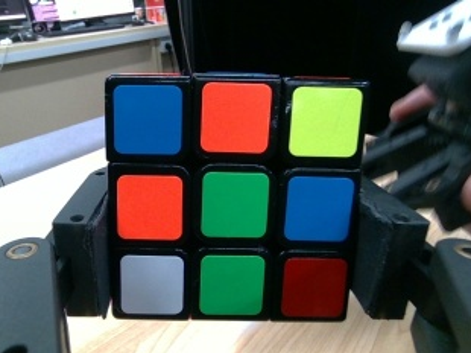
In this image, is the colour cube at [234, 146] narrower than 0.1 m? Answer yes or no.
yes

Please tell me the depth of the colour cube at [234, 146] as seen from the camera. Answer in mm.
roughly 80 mm

